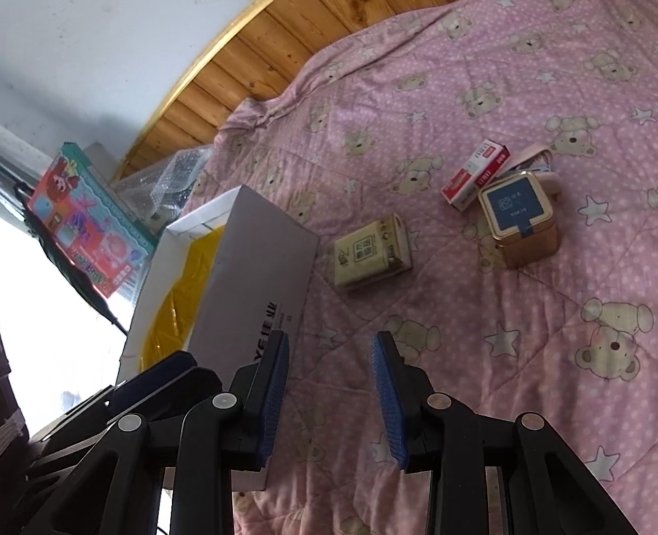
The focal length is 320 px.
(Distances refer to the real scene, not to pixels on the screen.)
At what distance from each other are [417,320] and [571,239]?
146 millimetres

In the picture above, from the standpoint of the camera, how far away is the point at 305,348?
330 mm

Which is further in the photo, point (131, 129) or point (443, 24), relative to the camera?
point (131, 129)

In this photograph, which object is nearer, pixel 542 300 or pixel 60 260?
pixel 542 300

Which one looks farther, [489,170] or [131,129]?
[131,129]

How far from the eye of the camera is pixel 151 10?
0.419 m

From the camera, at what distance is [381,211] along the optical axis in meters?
0.332

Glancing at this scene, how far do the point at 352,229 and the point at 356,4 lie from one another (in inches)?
15.63

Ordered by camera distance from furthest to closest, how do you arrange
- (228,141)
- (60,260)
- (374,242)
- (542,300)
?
(60,260) > (228,141) > (374,242) > (542,300)

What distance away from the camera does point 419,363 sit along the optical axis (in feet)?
0.792

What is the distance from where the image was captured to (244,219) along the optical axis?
1.016ft

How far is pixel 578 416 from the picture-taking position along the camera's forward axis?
0.470ft

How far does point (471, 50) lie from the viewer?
33.4cm

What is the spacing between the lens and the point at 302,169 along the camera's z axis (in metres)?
0.490

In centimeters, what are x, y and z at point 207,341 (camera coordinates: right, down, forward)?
(-10.6, 6.6, 26.2)

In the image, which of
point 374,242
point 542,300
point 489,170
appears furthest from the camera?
point 374,242

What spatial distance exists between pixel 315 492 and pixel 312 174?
41.0 cm

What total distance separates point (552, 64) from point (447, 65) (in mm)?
153

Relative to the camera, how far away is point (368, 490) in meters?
0.215

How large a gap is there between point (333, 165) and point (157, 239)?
2.537 ft

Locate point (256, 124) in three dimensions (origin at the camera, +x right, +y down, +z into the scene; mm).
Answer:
(-166, -324, 662)

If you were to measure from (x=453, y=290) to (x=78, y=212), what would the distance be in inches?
42.99

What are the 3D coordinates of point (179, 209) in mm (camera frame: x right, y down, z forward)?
(-442, -170, 859)
